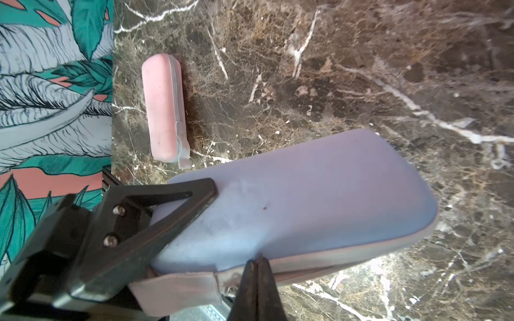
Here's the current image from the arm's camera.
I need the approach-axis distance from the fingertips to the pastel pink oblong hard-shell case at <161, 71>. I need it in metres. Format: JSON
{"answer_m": 0.274}
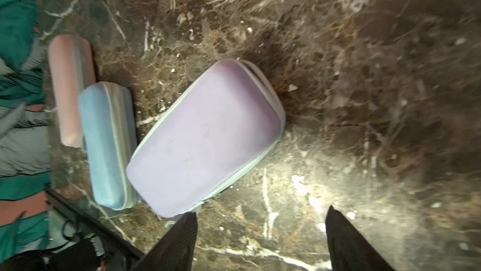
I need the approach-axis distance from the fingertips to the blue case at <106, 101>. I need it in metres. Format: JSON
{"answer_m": 0.166}
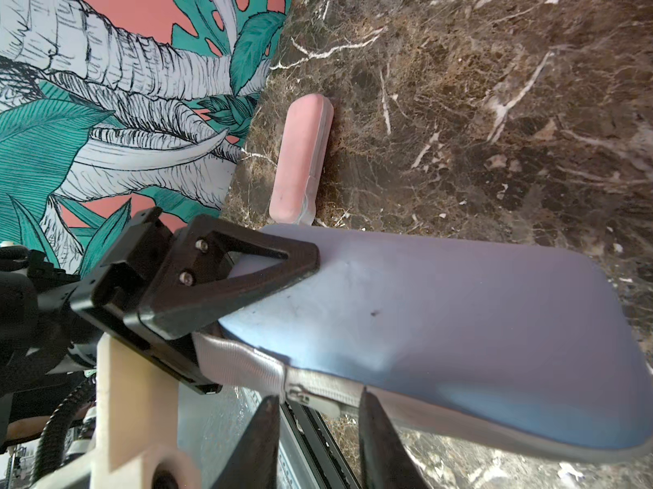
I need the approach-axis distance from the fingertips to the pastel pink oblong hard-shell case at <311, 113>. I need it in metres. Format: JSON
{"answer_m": 0.353}
